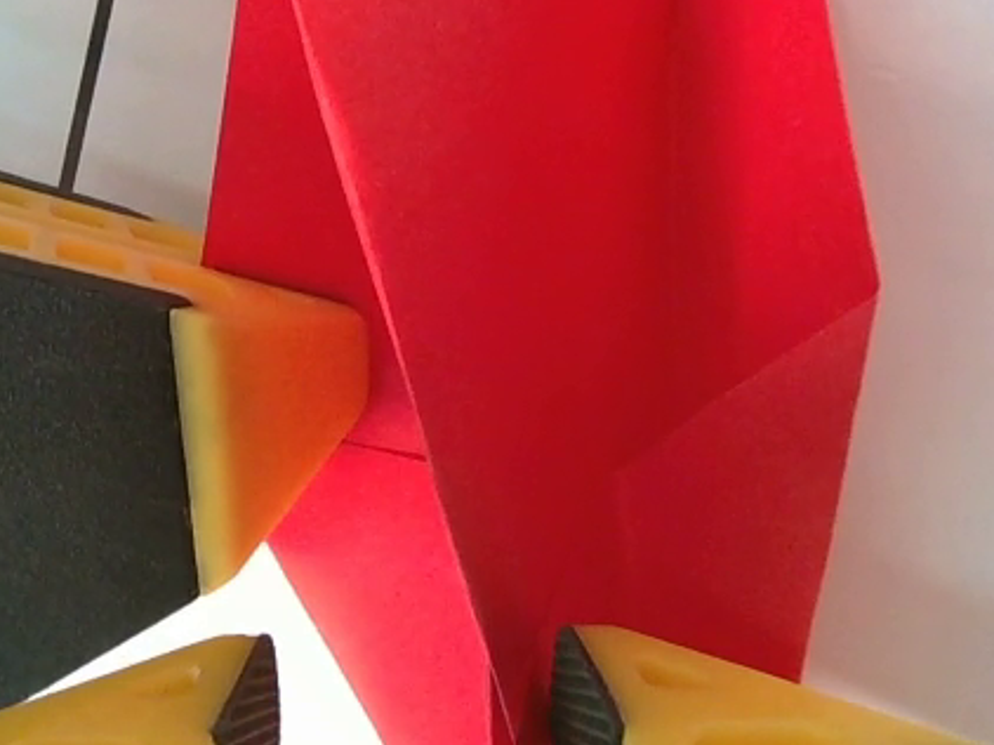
Input: From the wrist cam's point of view, where is the red paper seen at [533, 123] relative to the gripper's aim, horizontally and vertically?
[A] right by 13 mm and down by 48 mm
[B] right by 13 mm and up by 48 mm
Output: [B] right by 13 mm and up by 48 mm
Input: Would a 14 mm advance of the TCP along its approach vector fall short of the red paper seen at [533, 123]?
[A] No
[B] Yes
Output: [B] Yes
